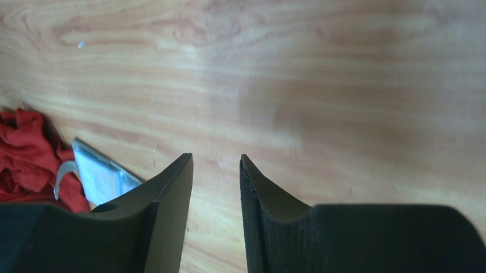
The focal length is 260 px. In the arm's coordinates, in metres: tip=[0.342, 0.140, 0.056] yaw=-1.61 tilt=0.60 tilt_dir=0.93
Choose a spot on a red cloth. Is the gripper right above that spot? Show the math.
Red cloth: pixel (16, 157)
Going straight down, the gripper lands at: (241, 130)
Error right in the picture ≈ -0.286 m
Error up in the picture ≈ -0.108 m
Picture right, in the arm's axes = (cos(yaw), sin(yaw)) = (cos(-1.61), sin(-1.61)) = (-0.039, -0.999)
Picture up, in the arm's axes = (-sin(yaw), cos(yaw)) = (0.999, -0.039)
Move = error right × picture right + error up × picture up = -0.286 × (-0.039, -0.999) + (-0.108) × (0.999, -0.039) = (-0.097, 0.290) m
Goal = tip + move = (0.342, 0.140) + (-0.097, 0.290) = (0.245, 0.430) m
Distance to move = √((-0.097)² + 0.290²) = 0.306 m
Lined up (within 0.02 m)? 0.306 ≥ 0.02, so no
